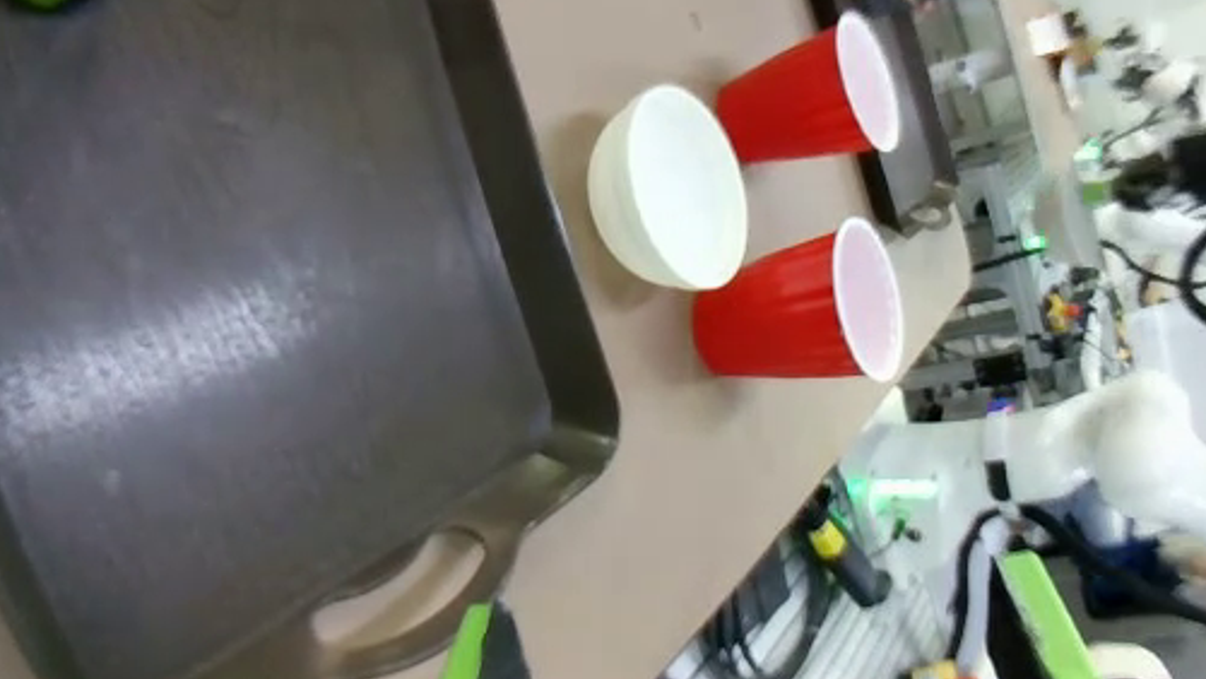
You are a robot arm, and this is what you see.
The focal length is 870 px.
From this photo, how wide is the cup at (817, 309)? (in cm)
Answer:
About 7.7 centimeters.
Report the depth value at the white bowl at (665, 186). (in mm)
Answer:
About 465 millimeters.
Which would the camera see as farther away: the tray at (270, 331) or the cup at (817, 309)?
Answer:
The cup.
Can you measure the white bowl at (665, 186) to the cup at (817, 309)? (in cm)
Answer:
About 10.7 centimeters.
